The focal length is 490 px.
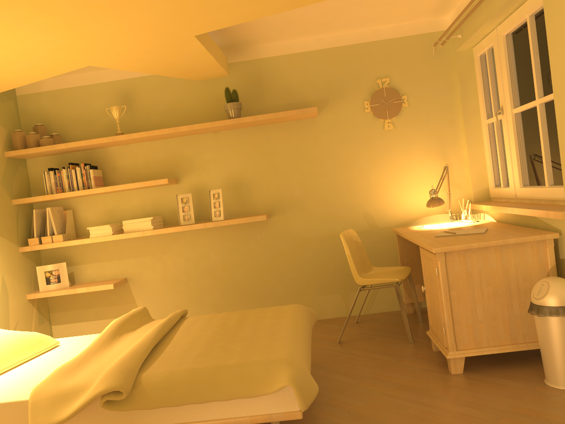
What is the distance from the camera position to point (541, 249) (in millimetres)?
2697

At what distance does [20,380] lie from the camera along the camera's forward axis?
2419 mm

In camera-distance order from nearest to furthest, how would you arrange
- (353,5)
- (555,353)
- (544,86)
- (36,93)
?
(555,353)
(544,86)
(353,5)
(36,93)

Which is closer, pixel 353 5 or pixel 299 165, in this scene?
pixel 353 5

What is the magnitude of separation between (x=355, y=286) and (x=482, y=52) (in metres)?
2.14

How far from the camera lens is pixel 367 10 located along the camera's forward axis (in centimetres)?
365

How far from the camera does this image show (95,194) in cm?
414

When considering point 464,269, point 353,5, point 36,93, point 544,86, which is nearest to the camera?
point 464,269

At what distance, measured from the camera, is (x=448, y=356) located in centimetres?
272

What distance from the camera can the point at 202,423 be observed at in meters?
2.10

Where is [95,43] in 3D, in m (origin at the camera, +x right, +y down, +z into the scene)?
(-1.10, -1.00, 2.89)

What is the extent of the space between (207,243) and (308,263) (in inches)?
35.4

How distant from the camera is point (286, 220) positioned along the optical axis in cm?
424

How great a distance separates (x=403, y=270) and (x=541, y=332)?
53.3 inches

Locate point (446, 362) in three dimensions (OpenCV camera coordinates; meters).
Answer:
(0.97, 0.90, 2.92)

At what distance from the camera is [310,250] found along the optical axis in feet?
13.9

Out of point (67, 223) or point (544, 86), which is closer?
point (544, 86)

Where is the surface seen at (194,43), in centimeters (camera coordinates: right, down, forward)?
(-56, -108, 312)

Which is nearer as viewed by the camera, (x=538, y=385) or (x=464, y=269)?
(x=538, y=385)

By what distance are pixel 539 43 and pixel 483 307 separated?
1.62m

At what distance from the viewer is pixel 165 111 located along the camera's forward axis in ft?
14.0

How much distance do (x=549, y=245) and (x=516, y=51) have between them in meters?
1.40

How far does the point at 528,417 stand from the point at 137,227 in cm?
307
